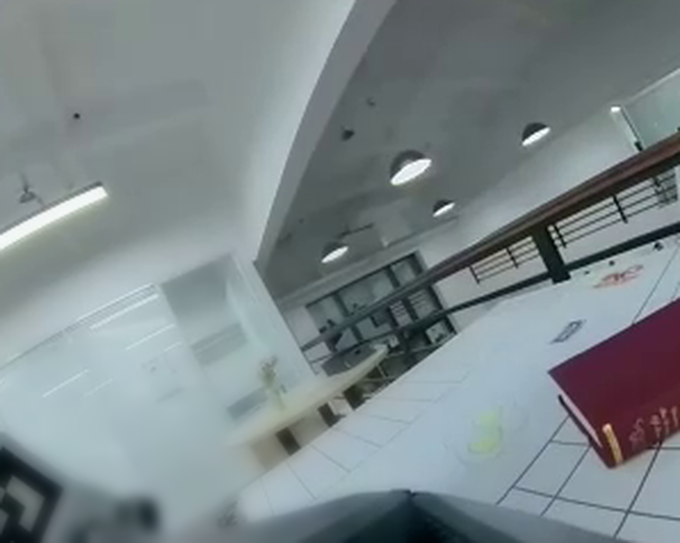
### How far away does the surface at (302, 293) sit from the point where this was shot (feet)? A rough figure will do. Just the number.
19

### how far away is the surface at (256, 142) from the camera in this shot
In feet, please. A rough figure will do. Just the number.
9

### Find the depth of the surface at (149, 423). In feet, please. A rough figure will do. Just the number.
11

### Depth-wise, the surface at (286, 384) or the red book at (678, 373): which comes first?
red book at (678, 373)

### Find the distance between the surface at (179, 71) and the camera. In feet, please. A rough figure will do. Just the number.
10

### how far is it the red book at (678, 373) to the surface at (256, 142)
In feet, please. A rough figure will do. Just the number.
10

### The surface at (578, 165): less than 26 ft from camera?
Yes

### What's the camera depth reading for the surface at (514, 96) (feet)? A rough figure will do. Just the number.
16

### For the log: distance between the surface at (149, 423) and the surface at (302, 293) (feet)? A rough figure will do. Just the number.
10

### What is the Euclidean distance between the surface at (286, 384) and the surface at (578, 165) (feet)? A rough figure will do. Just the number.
19

